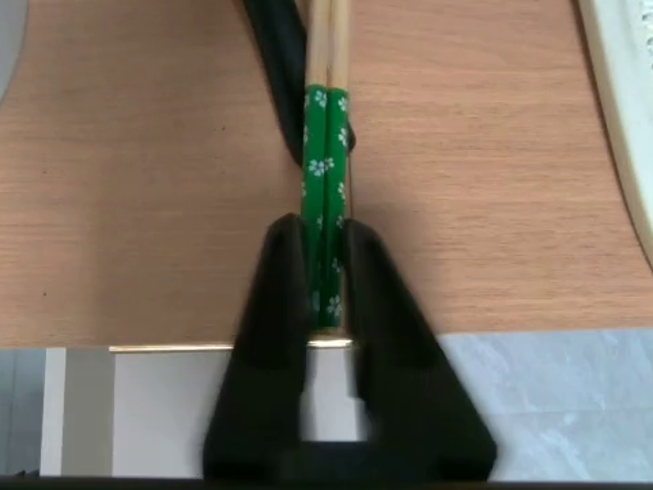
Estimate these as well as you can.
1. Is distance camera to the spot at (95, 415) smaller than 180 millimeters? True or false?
False
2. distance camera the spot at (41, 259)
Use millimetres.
Maybe 129 millimeters.
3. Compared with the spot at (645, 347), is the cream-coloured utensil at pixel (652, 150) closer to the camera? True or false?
True
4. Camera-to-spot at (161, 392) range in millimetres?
Around 474 millimeters.
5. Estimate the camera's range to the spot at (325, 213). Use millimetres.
About 130 millimeters from the camera.
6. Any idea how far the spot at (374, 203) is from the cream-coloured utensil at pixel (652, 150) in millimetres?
98 millimeters
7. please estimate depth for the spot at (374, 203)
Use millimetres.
Estimated at 149 millimeters.
